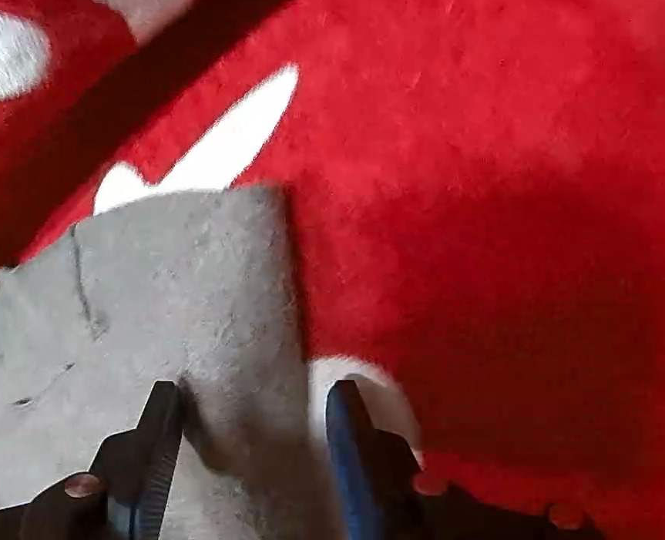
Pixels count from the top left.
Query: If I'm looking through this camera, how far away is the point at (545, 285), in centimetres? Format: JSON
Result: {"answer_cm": 13.6}
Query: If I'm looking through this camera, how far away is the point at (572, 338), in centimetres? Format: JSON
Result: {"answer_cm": 13.0}
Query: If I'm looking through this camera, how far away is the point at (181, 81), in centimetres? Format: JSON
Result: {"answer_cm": 20.2}
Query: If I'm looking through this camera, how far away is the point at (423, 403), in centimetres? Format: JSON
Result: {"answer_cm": 14.2}
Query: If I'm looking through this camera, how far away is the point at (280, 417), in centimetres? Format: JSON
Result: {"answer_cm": 14.7}
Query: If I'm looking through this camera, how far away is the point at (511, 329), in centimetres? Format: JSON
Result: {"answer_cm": 13.7}
